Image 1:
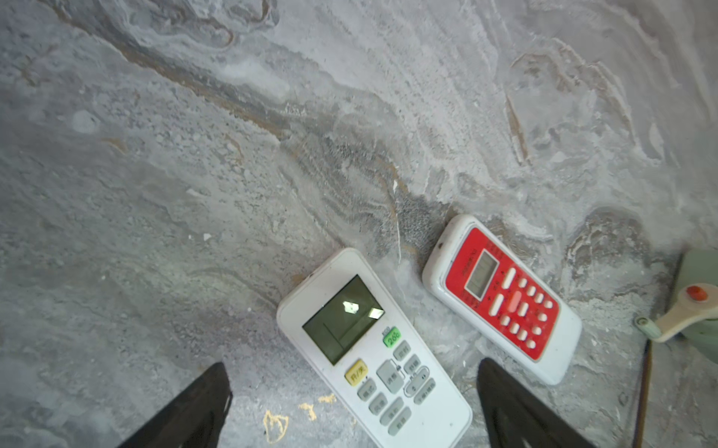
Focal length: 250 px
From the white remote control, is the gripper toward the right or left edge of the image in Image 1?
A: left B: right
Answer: A
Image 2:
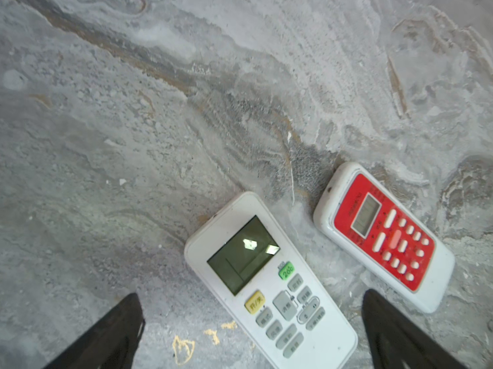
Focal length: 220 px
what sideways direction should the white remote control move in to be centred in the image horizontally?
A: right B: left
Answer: B
